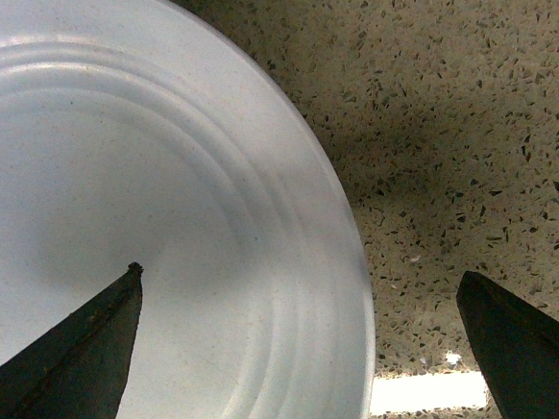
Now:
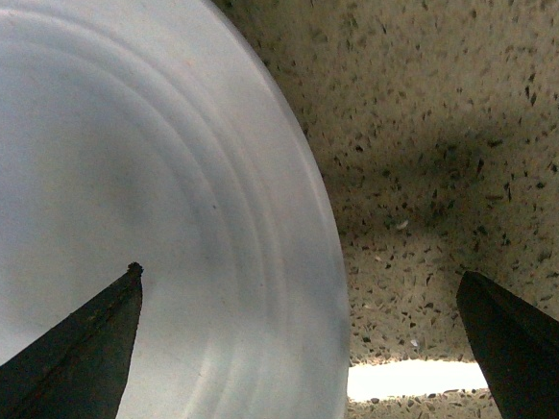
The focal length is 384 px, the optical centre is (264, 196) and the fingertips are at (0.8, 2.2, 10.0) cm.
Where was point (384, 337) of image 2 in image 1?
[397, 354]
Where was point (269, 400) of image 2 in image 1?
[300, 403]
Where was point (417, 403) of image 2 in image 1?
[424, 413]
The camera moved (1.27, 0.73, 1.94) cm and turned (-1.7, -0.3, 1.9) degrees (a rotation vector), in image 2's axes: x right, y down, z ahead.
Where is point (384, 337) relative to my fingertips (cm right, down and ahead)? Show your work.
Same point in image 1: (397, 354)
Lens distortion: small
Without the rotation = (397, 354) rotated by (1.7, 0.3, -1.9) degrees = (403, 337)
Parallax in x = 403 − 384 = 19 px
Pixels from centre = 403 − 264 = 139 px
Depth = (focal length × move right − pixels from centre × move ahead) / parallax = (384 × 1.27 − 139 × 1.94) / 19 = (487.68 − 269.66) / 19 = 218.02 / 19 = 11.5 cm
Right of the camera = (x − centre x) × depth / focal length = (384 − 264) × 11.5 / 384 = 3.6 cm
Down from the camera = (y − centre y) × depth / focal length = (337 − 196) × 11.5 / 384 = 4.2 cm
From the fingertips = (right, down, depth) − fingertips = (3.6, 4.2, 11.5) − (0.8, 2.2, 10.0) = (2.8, 2.0, 1.5) cm
Between the fingers? no
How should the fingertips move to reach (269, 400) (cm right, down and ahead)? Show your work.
Same point in image 1: (300, 403)
Lens distortion: small
Without the rotation = (300, 403) rotated by (1.7, 0.3, -1.9) degrees = (308, 387)
Parallax in x = 308 − 269 = 39 px
Pixels from centre = 308 − 264 = 44 px
Depth = (focal length × move right − pixels from centre × move ahead) / parallax = (384 × 1.27 − 44 × 1.94) / 39 = (487.68 − 85.36) / 39 = 402.32 / 39 = 10.3 cm
Right of the camera = (x − centre x) × depth / focal length = (269 − 264) × 10.3 / 384 = 0.1 cm
Down from the camera = (y − centre y) × depth / focal length = (400 − 196) × 10.3 / 384 = 5.5 cm
From the fingertips = (right, down, depth) − fingertips = (0.1, 5.5, 10.3) − (0.8, 2.2, 10.0) = (-0.7, 3.3, 0.3) cm
Between the fingers? no
